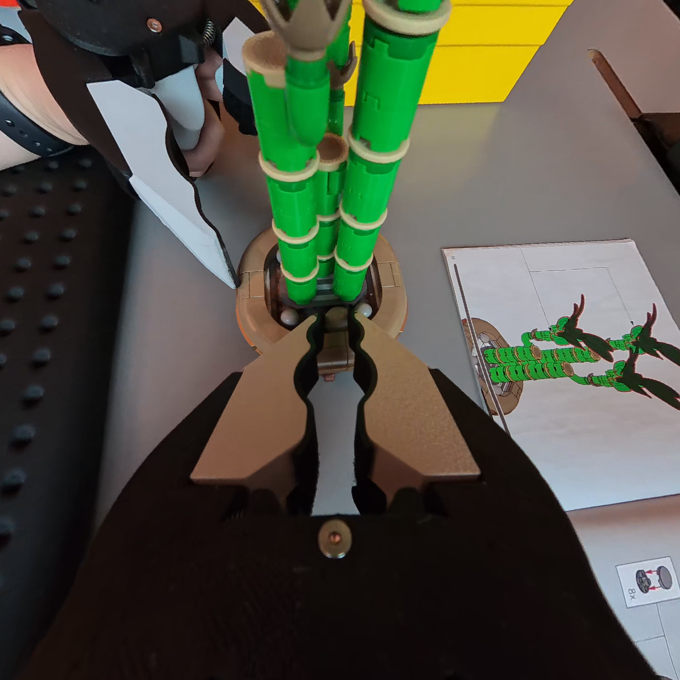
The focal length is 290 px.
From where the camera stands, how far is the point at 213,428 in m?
0.075

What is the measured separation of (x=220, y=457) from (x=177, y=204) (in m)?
0.126

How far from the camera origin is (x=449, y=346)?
0.209 meters

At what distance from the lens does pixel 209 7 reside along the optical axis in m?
0.144

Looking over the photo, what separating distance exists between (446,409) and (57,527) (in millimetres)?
196

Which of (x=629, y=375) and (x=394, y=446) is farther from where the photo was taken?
(x=629, y=375)

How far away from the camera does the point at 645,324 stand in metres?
0.226

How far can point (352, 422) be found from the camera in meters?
0.186

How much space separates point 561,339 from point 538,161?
191mm

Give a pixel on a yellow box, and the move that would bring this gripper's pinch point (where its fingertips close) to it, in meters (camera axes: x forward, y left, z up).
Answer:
(478,55), offset (0.107, -0.128, 0.246)

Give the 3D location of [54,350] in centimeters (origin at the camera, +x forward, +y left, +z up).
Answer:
(16.7, 16.7, -0.6)

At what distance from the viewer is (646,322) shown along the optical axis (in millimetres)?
227

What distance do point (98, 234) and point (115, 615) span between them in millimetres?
233

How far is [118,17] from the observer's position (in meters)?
0.126

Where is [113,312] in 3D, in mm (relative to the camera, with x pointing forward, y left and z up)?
(191, 152, 19)

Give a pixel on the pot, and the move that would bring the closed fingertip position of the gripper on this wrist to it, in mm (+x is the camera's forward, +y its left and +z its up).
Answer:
(257, 320), offset (-5, 41, -3)

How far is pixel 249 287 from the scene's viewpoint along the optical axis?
0.154 meters

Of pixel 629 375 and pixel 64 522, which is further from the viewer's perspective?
pixel 629 375

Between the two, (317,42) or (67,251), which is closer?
(317,42)

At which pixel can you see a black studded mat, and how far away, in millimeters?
(44,294), 177 millimeters

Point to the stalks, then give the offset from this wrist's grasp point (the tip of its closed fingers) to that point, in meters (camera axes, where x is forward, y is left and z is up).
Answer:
(294,206), offset (-0.062, 0.013, 0.030)
